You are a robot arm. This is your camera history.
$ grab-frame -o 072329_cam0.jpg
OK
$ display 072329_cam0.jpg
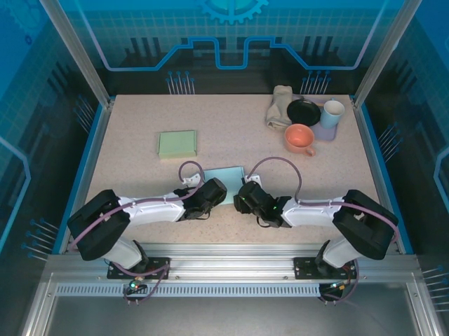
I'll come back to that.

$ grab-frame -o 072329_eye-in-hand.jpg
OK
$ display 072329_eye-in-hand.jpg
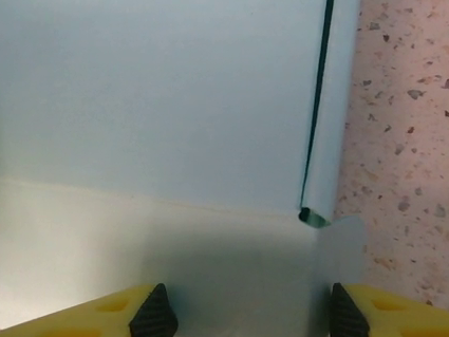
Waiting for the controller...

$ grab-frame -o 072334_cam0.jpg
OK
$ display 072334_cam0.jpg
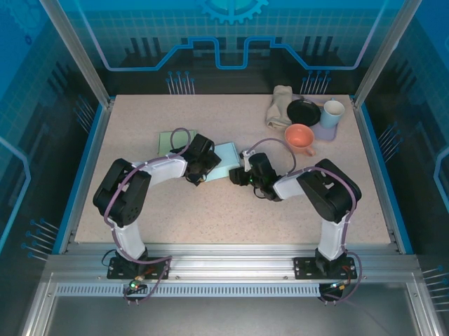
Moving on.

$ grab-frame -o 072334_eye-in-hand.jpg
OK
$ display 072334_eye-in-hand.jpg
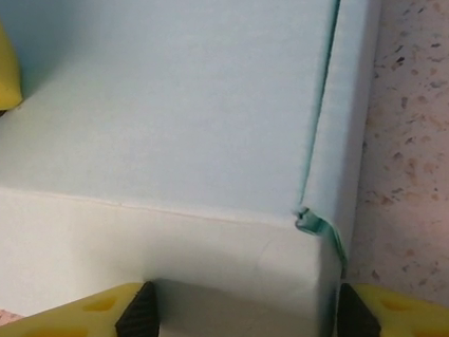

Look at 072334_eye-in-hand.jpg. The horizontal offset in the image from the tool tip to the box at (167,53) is 1.9 centimeters to the left.
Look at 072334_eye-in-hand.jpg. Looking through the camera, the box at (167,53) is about 9.7 centimeters away.
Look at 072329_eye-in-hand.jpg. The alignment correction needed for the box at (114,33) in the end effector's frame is 3.4 centimeters to the left and 5.3 centimeters up.
